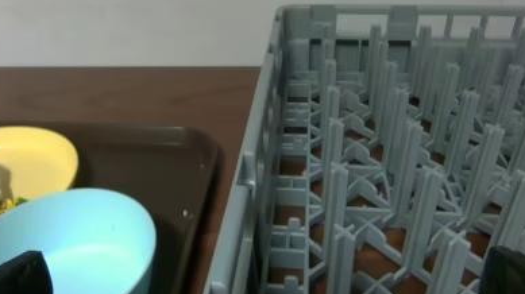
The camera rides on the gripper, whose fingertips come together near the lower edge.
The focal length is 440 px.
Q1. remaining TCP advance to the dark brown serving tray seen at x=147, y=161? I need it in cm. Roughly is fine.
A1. roughly 30 cm

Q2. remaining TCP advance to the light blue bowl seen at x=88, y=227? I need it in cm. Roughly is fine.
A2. roughly 18 cm

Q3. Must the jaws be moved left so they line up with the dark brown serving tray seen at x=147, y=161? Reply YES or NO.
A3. YES

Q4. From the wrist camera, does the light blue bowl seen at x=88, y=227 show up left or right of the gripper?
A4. left

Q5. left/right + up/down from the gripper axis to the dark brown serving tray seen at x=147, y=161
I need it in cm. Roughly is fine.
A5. left 11 cm and down 13 cm

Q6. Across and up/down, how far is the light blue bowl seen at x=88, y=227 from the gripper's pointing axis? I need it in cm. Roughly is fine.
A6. left 12 cm and down 12 cm

